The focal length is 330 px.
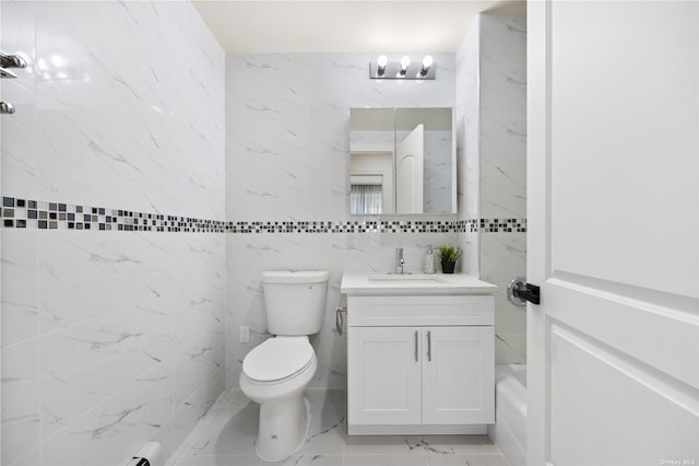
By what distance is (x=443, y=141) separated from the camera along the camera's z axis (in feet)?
7.57

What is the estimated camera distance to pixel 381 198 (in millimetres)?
2338

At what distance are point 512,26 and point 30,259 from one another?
2.56m

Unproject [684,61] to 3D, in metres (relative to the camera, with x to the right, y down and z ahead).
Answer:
(0.52, -0.27, 0.52)

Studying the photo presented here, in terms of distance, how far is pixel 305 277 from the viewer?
2135 mm

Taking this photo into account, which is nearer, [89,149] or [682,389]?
[682,389]

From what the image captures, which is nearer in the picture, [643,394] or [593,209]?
[643,394]

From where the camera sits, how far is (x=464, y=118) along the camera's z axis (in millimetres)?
2252

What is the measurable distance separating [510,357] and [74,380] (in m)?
2.06

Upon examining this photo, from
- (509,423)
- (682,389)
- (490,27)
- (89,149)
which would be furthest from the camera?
(490,27)

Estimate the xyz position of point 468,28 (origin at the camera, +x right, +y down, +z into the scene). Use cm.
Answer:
(76, -130, 212)

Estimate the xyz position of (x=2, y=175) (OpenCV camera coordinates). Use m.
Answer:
(-0.88, -0.15, 0.84)

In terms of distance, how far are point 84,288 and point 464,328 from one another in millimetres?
1661

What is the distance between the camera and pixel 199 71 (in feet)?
6.40

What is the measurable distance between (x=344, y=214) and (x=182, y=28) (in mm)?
1421

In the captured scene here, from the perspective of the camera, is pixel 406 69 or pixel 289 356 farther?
pixel 406 69

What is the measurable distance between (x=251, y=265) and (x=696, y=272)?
2.25m

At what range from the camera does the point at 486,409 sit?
175cm

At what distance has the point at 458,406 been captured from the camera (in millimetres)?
1754

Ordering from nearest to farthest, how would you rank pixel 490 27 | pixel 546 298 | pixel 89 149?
pixel 546 298
pixel 89 149
pixel 490 27

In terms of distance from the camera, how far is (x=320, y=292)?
7.20 feet

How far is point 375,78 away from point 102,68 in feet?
5.52

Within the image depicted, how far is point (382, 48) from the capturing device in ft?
7.59
